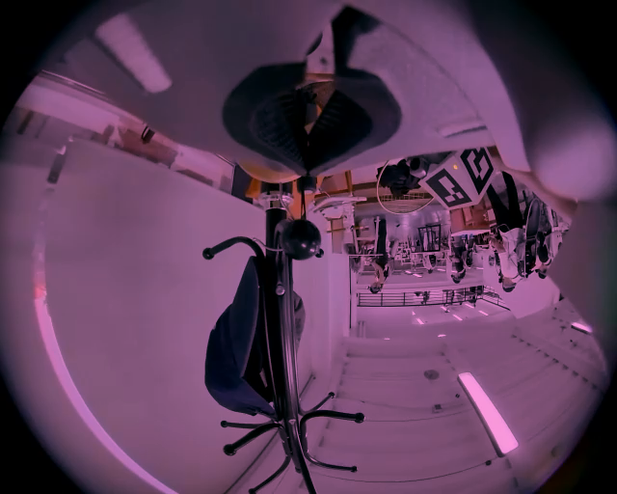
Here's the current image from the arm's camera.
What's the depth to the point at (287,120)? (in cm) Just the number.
7.4
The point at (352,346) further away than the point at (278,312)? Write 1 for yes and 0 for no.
1
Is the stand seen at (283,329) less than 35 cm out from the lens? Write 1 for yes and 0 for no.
1
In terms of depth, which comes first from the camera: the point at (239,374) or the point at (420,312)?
point at (239,374)
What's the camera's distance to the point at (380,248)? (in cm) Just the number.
279.3
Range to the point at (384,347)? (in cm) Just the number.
219.4
